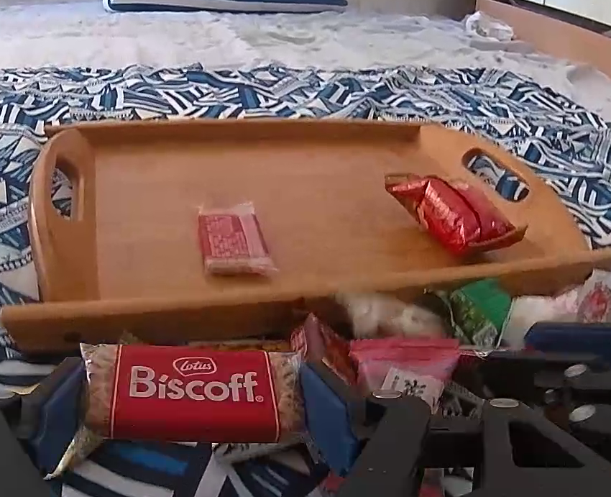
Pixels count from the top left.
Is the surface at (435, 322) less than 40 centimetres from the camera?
yes

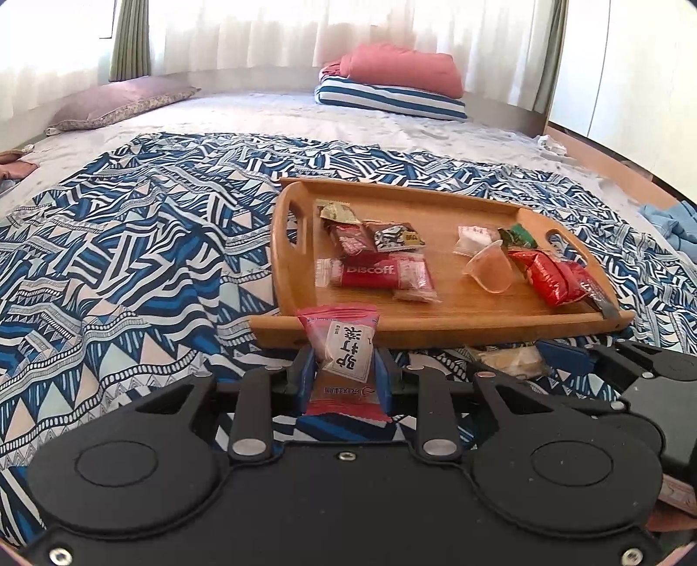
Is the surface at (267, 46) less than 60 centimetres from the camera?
no

